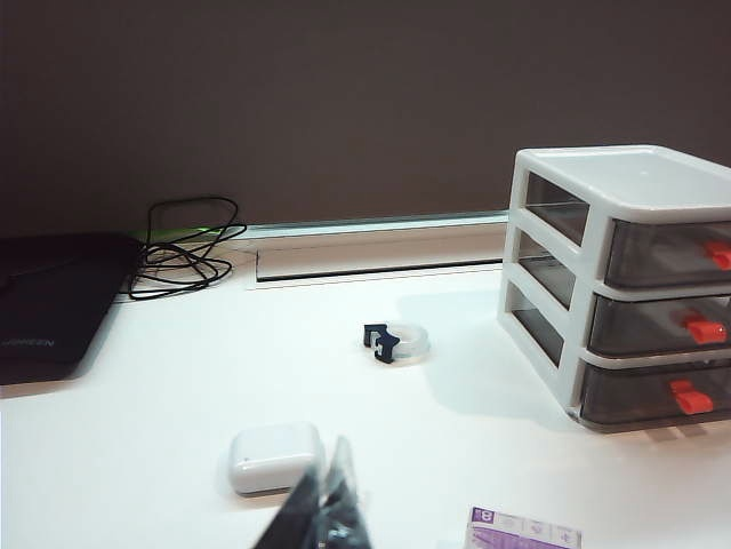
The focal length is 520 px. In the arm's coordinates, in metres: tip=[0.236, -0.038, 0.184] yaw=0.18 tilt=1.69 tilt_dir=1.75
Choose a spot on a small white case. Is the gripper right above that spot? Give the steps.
Small white case: pixel (273, 455)
Where the gripper would land: below the image
Error right in the image ~ -0.054 m
Error up in the image ~ 0.166 m
Image right, in the arm's axes = (cos(yaw), sin(yaw)) = (cos(0.18), sin(0.18)) = (0.984, 0.179)
Image up, in the arm's axes = (-sin(yaw), cos(yaw)) = (-0.179, 0.984)
Move = error right * image right + error up * image up = -0.054 * (0.984, 0.179) + 0.166 * (-0.179, 0.984) = (-0.083, 0.154) m
Target = tip + move = (0.236, -0.038) + (-0.083, 0.154) = (0.153, 0.116) m
Length of the move = sqrt((-0.083)**2 + 0.154**2) = 0.175 m
Lined up (within 0.02 m)? 0.175 >= 0.02, so no
